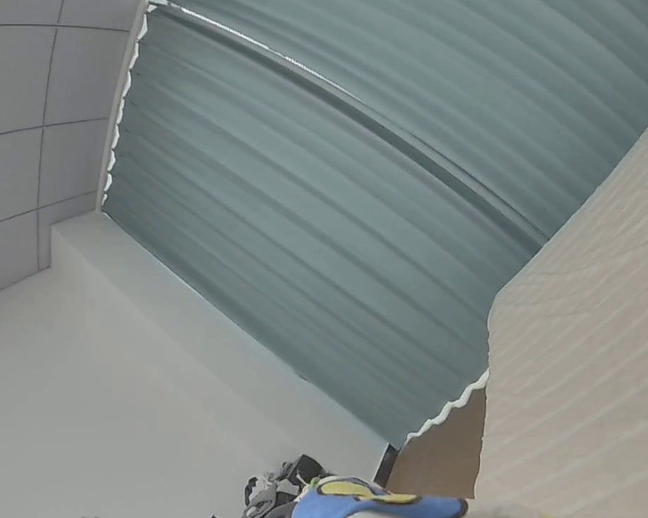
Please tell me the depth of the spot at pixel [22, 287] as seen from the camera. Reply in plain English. Relative to the camera, the spot at pixel [22, 287] sits at a depth of 2.27 meters.
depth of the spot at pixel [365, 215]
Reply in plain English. The spot at pixel [365, 215] has a depth from the camera of 1.92 meters.
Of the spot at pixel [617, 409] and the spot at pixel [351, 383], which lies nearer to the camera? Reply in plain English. Between the spot at pixel [617, 409] and the spot at pixel [351, 383], the one more in the foreground is the spot at pixel [617, 409].
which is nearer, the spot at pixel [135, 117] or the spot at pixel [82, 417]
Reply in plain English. Between the spot at pixel [135, 117] and the spot at pixel [82, 417], the one closer to the camera is the spot at pixel [82, 417].
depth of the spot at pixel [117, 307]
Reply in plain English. From the lens, the spot at pixel [117, 307] is about 2.28 meters away.
